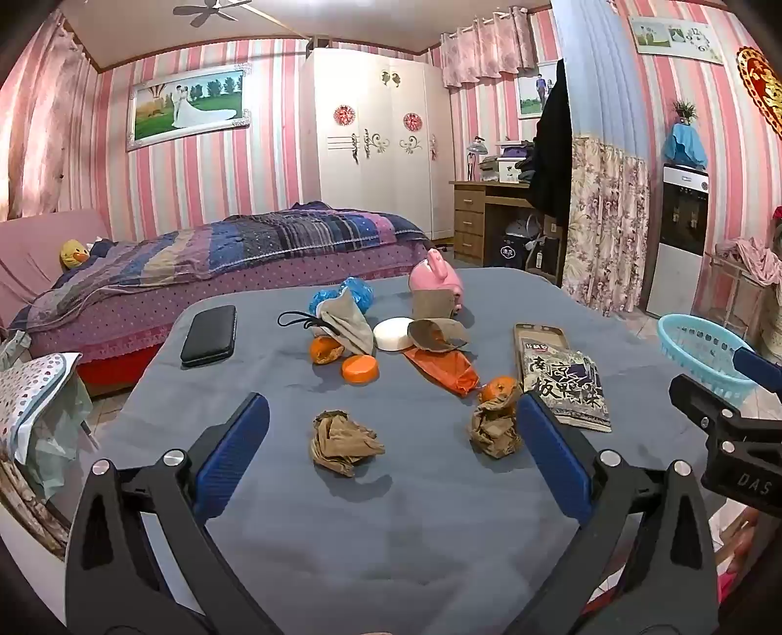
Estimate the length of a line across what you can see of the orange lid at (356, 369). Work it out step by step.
Actual size: about 4.0 cm
Endpoints: (341, 369), (378, 369)
Apparent size = 378 - 341 = 37 px
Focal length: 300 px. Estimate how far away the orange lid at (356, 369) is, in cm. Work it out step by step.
Distance from the camera = focal length * actual size / apparent size = 300 * 4.0 / 37 = 32.4 cm
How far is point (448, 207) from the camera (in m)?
3.23
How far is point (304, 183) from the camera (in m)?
2.90
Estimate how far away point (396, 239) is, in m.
1.39
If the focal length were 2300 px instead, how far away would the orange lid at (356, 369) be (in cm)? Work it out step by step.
Distance from the camera = focal length * actual size / apparent size = 2300 * 4.0 / 37 = 248.6 cm
